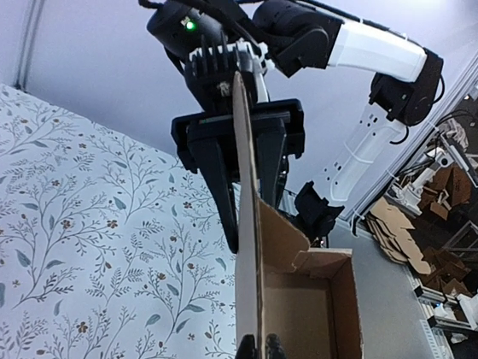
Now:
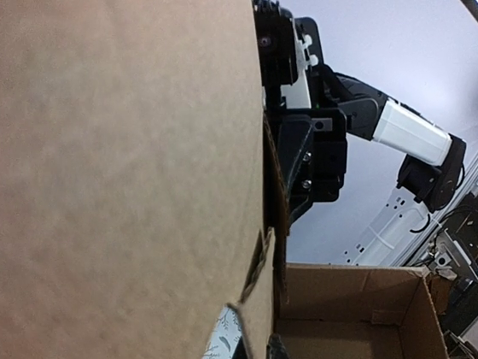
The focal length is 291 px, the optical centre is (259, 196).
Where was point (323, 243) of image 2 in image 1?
[318, 151]
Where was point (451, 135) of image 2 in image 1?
[425, 50]
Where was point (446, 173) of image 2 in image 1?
[421, 90]
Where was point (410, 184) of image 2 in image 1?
[384, 99]
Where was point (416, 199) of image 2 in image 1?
[388, 117]
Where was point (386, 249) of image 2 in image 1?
[363, 165]
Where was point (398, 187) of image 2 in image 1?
[370, 103]
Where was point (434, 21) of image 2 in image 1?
out of view
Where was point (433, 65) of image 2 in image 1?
out of view
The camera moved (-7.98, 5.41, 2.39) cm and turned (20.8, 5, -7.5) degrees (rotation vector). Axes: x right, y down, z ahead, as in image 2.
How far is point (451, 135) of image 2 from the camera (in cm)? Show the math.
In image 1: (425, 50)
Lens distortion: too large to triangulate
Estimated depth ~ 38.3 cm
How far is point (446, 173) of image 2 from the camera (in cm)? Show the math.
In image 1: (421, 90)
Lens distortion: too large to triangulate
Estimated depth ~ 39.5 cm
